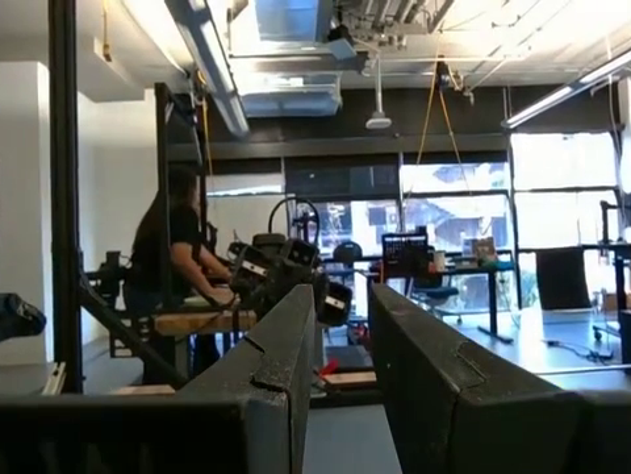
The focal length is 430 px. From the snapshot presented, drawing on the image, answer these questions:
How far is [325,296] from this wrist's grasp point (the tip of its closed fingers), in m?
0.534

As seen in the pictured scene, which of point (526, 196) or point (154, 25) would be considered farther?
point (526, 196)

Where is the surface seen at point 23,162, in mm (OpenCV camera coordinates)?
(-2211, -562, 3176)

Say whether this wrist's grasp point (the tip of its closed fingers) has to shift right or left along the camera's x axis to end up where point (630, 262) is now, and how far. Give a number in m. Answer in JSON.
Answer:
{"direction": "right", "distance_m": 2.136}

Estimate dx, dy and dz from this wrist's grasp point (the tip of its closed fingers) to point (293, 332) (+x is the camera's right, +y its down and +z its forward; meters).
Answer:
(-0.013, -0.001, -0.031)

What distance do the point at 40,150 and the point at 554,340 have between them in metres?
4.135

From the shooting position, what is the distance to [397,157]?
4.202 metres

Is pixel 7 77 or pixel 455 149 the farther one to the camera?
pixel 455 149

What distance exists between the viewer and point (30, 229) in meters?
3.134

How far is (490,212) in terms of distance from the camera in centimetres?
415.2

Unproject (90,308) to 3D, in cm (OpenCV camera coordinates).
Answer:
(-34.2, 10.8, 64.0)

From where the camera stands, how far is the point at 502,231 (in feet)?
13.551

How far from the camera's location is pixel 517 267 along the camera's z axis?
151.83 inches

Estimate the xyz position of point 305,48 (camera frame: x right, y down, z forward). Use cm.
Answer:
(-7.8, -148.0, 334.1)

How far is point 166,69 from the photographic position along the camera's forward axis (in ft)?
12.086

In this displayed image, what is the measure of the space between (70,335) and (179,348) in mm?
667

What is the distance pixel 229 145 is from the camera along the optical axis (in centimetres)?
410.8

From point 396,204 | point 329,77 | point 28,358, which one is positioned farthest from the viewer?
point 396,204

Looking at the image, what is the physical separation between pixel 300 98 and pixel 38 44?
2.101 metres

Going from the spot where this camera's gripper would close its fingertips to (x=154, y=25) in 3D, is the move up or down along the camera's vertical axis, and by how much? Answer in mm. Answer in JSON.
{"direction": "up", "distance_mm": 1601}

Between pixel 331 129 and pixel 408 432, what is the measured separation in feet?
13.939

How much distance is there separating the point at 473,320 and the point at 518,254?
0.789 metres

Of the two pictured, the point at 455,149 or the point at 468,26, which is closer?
the point at 468,26

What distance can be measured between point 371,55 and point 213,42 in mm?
1470

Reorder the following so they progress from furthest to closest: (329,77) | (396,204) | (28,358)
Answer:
1. (396,204)
2. (329,77)
3. (28,358)

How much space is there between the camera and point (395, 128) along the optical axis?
423.0 cm

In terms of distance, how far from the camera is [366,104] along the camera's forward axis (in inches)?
167.20
